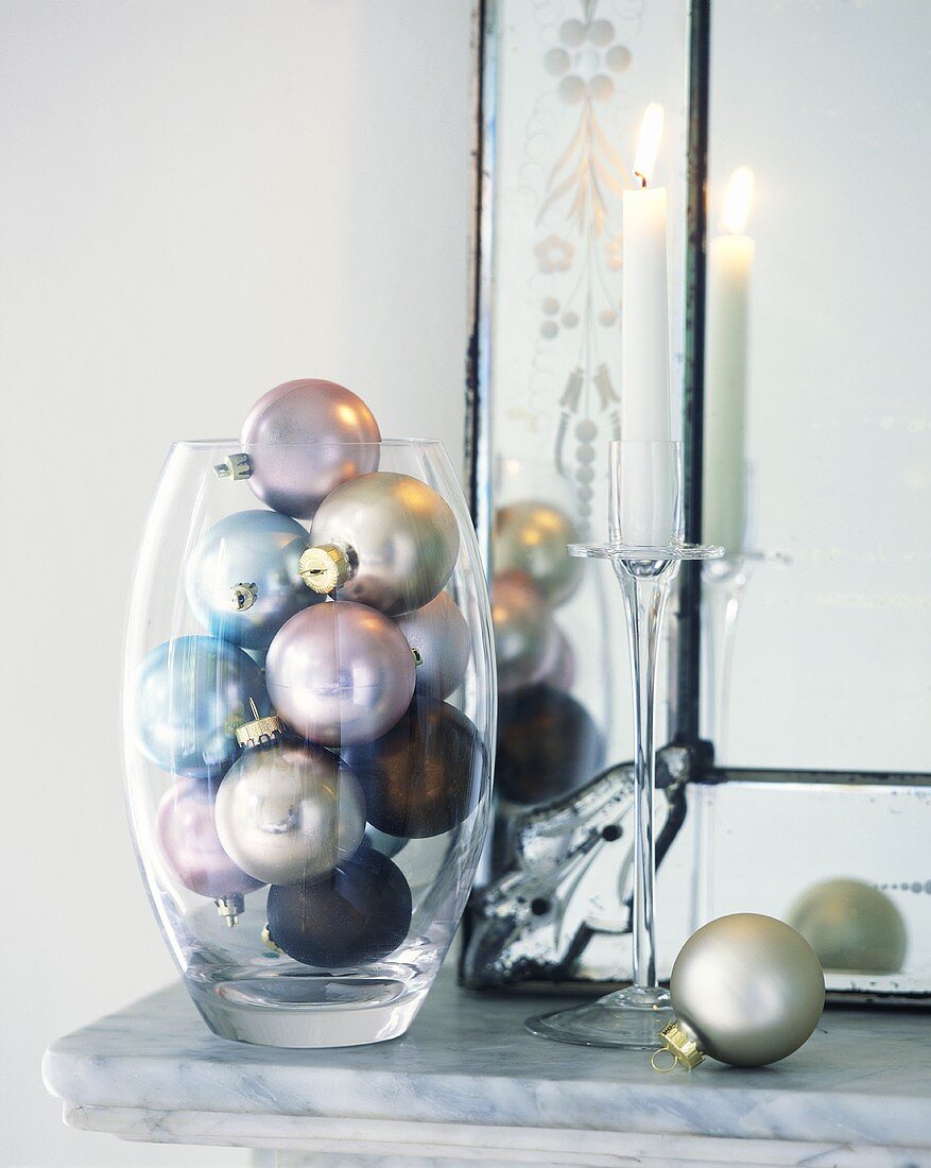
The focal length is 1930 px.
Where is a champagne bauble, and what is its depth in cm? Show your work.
Pixel: (288, 808)
Opposite edges: (245, 726), (324, 876)
Size in the image = √((324 - 245)² + (876 - 726)²) = 170 px
True size ≈ 6.8 cm
Distance = focal length × true size / size in the image = 1930 × 6.8 / 170 = 77.2 cm
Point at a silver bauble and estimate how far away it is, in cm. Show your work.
Pixel: (747, 990)
Opposite edges: (686, 942), (810, 1036)
Size in the image = √((810 - 686)² + (1036 - 942)²) = 156 px
True size ≈ 6.3 cm
Distance = focal length × true size / size in the image = 1930 × 6.3 / 156 = 77.9 cm
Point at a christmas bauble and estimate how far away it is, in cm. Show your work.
Pixel: (382, 544)
Opposite edges: (304, 553), (458, 533)
Size in the image = √((458 - 304)² + (553 - 533)²) = 155 px
True size ≈ 6.4 cm
Distance = focal length × true size / size in the image = 1930 × 6.4 / 155 = 79.7 cm
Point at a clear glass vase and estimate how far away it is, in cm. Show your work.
Pixel: (311, 735)
Opposite edges: (306, 1043), (311, 450)
Size in the image = √((311 - 306)² + (1043 - 450)²) = 593 px
True size ≈ 24.5 cm
Distance = focal length × true size / size in the image = 1930 × 24.5 / 593 = 79.7 cm
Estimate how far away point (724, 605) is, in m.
0.944
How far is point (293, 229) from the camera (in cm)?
106.4
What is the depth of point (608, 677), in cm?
94.9
